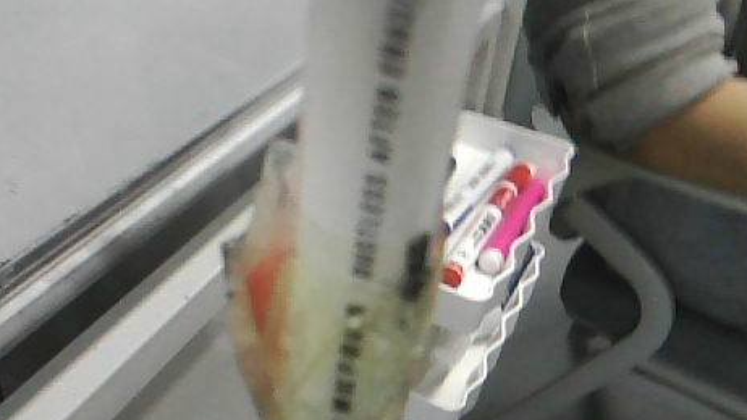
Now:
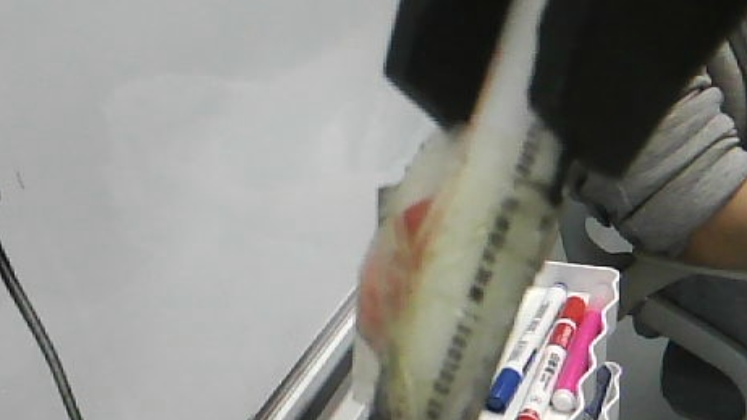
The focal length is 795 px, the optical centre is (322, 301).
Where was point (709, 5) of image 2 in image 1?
moved
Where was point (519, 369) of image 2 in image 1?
[451, 222]
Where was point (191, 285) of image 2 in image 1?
out of view
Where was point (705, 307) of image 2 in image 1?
[632, 215]
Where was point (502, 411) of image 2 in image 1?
hidden
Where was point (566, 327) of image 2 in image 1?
[507, 191]
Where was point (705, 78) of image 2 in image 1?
out of view
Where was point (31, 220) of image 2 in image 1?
out of view
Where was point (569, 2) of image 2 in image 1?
moved
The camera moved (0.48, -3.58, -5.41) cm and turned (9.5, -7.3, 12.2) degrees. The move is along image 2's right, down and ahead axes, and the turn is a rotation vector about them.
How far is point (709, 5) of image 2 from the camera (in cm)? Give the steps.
Same point in image 1: it moved, so can't triangulate
Estimated depth: about 9.7 cm
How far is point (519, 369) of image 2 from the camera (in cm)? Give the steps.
Same point in image 1: (451, 222)
Lens distortion: small
With the camera's turn undone = (451, 222) rotated by (-9.5, 7.3, -12.2) degrees = (550, 316)
Disparity in y = 316 - 369 = -53 px
Pixels from centre = 316 - 301 = 15 px
Depth = (focal length * move down - pixels from centre * move ahead) / disparity = (795 * (-3.58) - 15 * (-5.41)) / (-53) = (-2846.1 - (-81.15)) / (-53) = -2764.95 / (-53) = 52.2 cm
